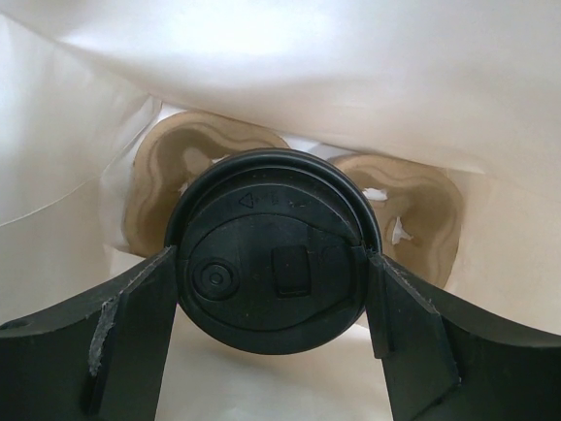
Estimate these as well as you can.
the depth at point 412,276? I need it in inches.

4.4 inches

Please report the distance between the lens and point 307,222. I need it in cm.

13.6 centimetres

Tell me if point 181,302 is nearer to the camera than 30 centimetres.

yes

